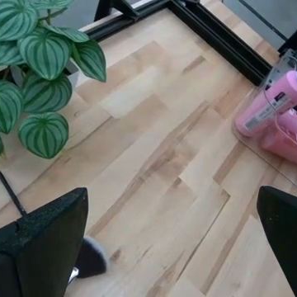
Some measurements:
[request] Distance the end effector must still advance to draw level with the brush at pixel [11, 194]?
[reply] about 192 millimeters
[request] Identify whether the brush at pixel [11, 194] is left or right of the gripper in the image.
[reply] left
